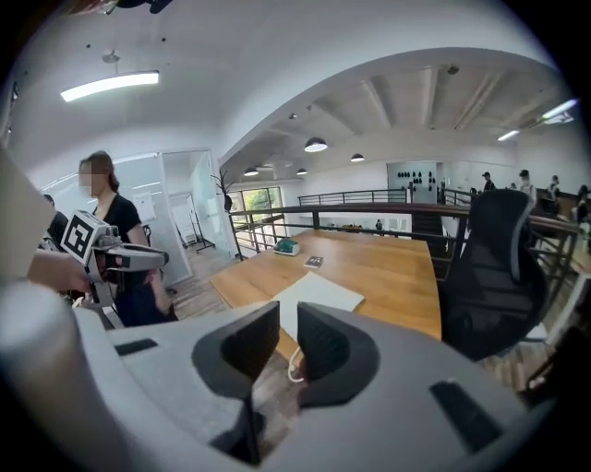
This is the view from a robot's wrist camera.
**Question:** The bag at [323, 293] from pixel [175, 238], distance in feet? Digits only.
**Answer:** 8.6

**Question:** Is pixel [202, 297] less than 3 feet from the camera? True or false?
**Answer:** False

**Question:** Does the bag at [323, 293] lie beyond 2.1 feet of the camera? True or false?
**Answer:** False

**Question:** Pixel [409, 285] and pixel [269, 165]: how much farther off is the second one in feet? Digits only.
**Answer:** 16.3

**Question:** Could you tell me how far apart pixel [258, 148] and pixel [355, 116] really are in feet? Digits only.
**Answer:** 13.0

